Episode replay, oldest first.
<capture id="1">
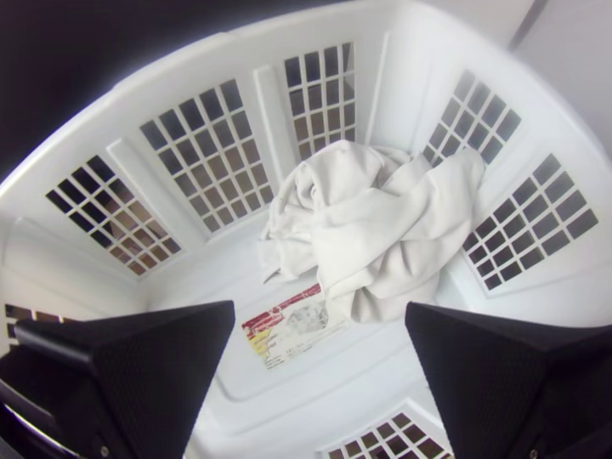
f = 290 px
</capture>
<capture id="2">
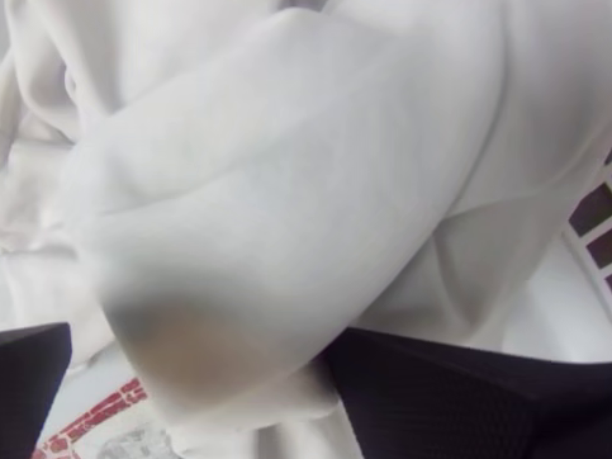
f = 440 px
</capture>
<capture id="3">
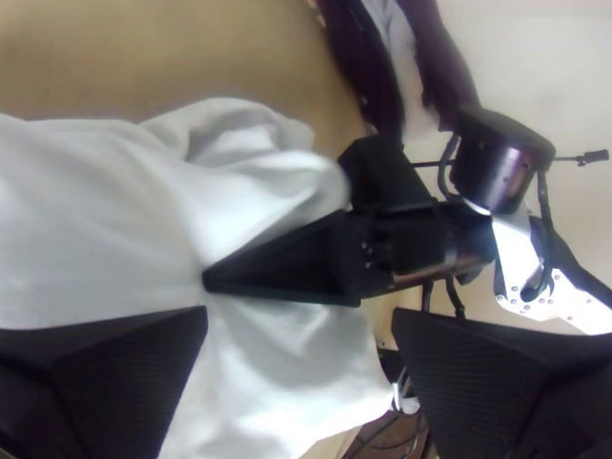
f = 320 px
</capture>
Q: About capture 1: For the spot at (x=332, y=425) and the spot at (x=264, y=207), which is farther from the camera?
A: The spot at (x=264, y=207) is further away.
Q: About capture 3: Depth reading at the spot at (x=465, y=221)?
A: Around 19.3 centimetres.
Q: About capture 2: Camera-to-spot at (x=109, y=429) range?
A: Close to 17.3 centimetres.
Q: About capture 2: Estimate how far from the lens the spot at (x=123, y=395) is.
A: The spot at (x=123, y=395) sits about 17.9 centimetres away.
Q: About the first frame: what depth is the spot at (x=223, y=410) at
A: Maybe 31.4 centimetres.
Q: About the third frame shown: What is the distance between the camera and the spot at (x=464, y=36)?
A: Somewhere near 124.8 centimetres.
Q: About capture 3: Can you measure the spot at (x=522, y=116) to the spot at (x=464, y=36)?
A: 50.4 centimetres or so.
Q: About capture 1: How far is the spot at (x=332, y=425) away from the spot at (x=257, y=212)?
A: Somewhere around 29.1 centimetres.
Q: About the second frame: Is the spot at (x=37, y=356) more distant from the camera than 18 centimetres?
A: Nope.
